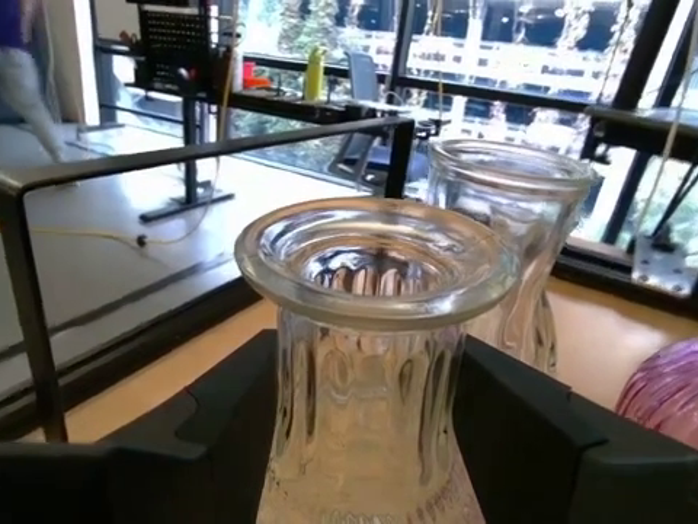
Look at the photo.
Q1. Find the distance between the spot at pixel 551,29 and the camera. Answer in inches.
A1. 115.4 inches

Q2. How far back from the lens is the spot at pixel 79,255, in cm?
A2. 217.7 centimetres

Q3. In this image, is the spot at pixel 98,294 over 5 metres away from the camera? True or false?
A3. false

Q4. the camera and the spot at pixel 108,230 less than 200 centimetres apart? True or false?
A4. false

